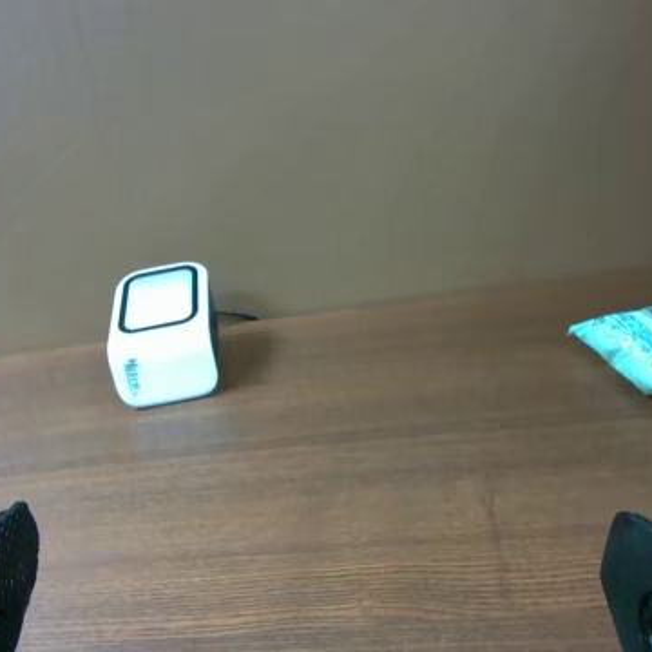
### Please report the distance between the fingertips and the packet at <649, 343>.
[A] 40cm
[B] 86cm
A

